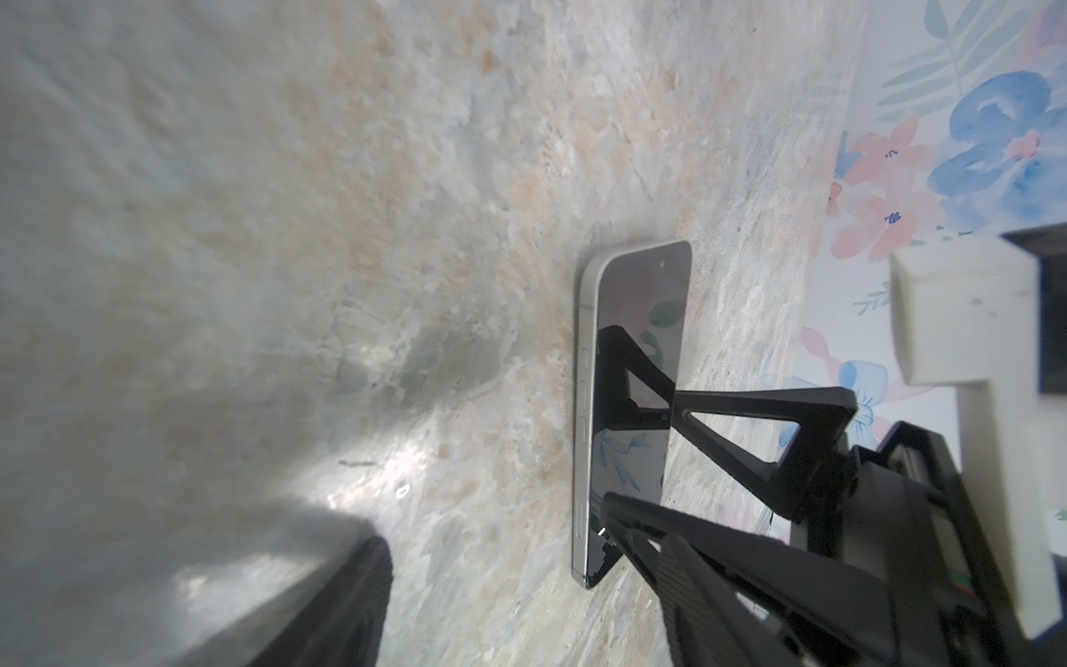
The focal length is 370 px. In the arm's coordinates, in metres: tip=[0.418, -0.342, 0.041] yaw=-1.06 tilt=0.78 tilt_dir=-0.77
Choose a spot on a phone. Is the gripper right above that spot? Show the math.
Phone: pixel (635, 281)
Going straight down, the gripper lands at: (458, 503)
Offset right in the image ≈ 0.077 m
Offset up in the image ≈ 0.058 m
Image right, in the arm's axes = (cos(yaw), sin(yaw)) = (cos(-1.06), sin(-1.06)) = (0.489, -0.872)
Image up, in the arm's axes = (-sin(yaw), cos(yaw)) = (0.872, 0.489)
Move = offset right × image right + offset up × image up = 0.077 × (0.489, -0.872) + 0.058 × (0.872, 0.489) = (0.088, -0.039) m
Goal = tip + move = (0.418, -0.342) + (0.088, -0.039) = (0.506, -0.381) m
Length of the move = √(0.088² + (-0.039)²) = 0.096 m
Lined up (within 0.02 m)? 0.096 ≥ 0.02, so no
